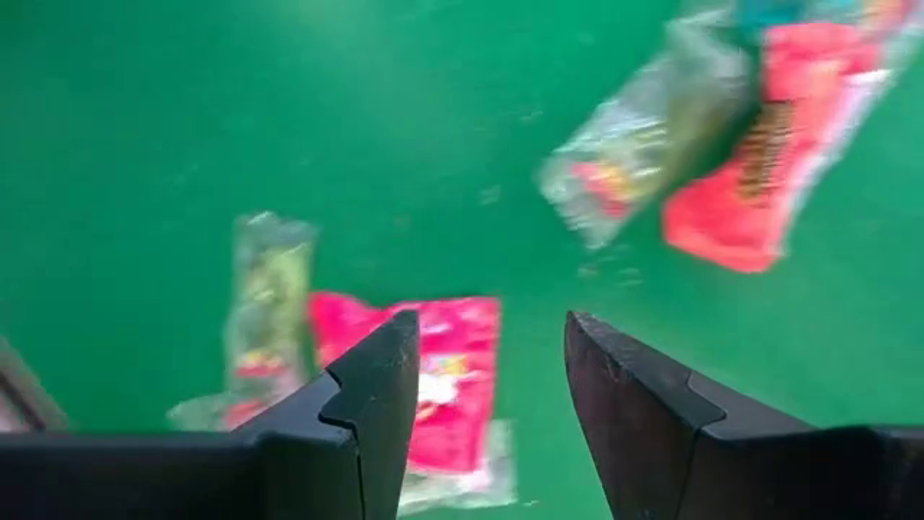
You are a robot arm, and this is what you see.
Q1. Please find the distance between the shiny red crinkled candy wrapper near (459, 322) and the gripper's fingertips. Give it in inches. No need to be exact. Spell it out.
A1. Three inches

